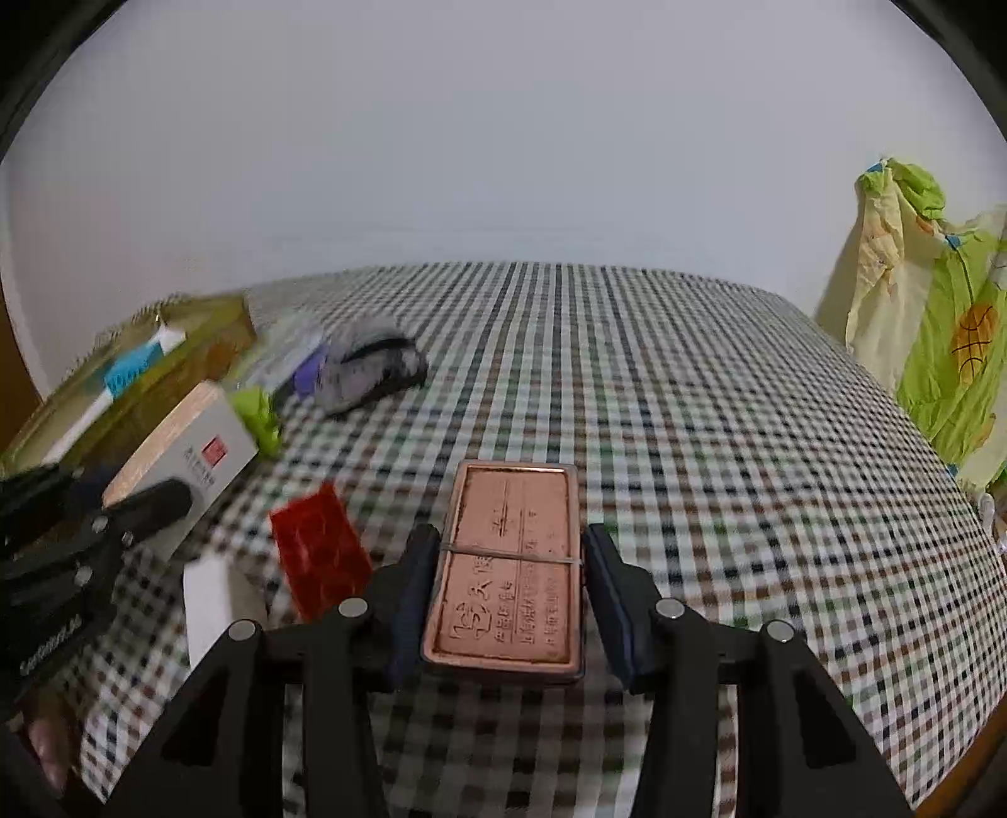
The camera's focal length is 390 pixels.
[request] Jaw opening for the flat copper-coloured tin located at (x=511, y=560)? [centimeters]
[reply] 4.1 cm
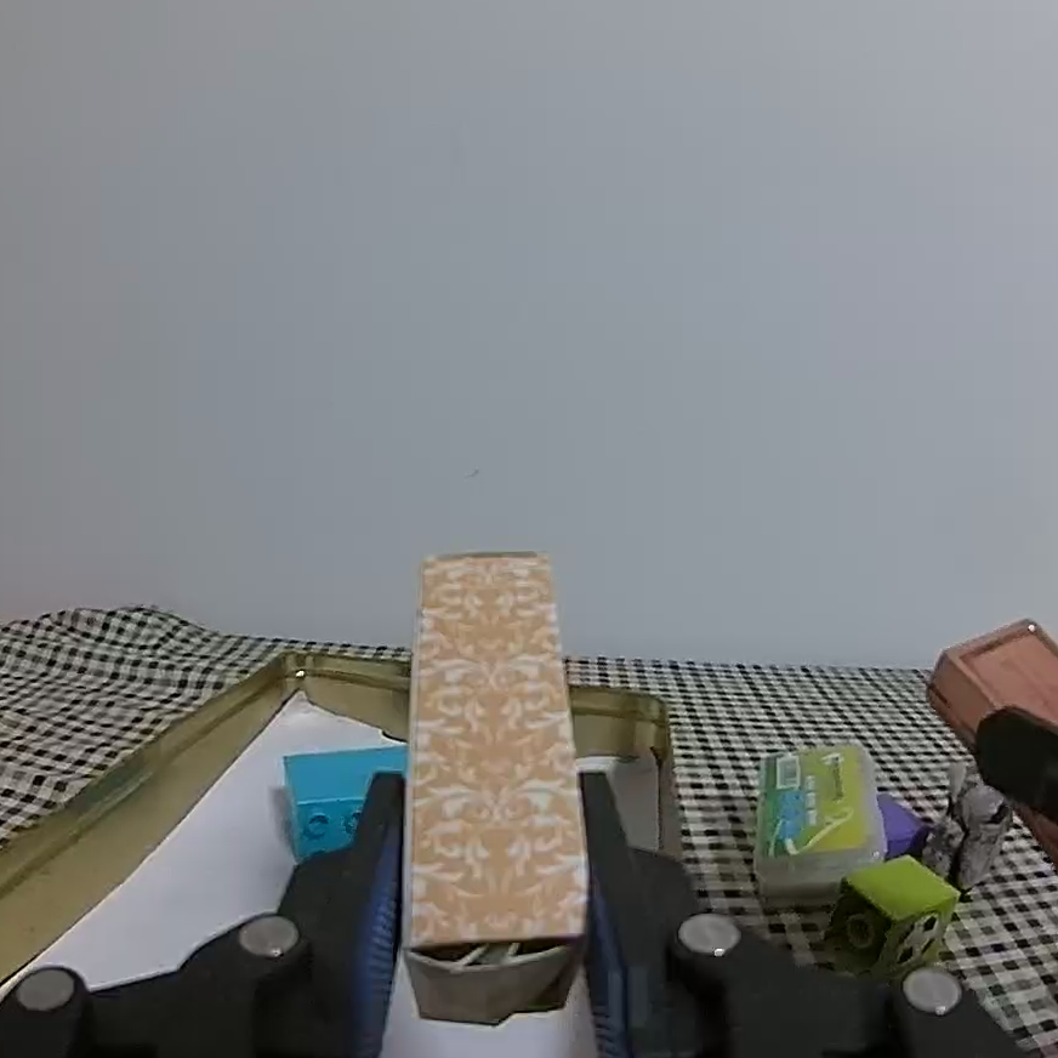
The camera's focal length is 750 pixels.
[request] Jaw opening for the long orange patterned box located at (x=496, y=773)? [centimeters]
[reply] 2.4 cm
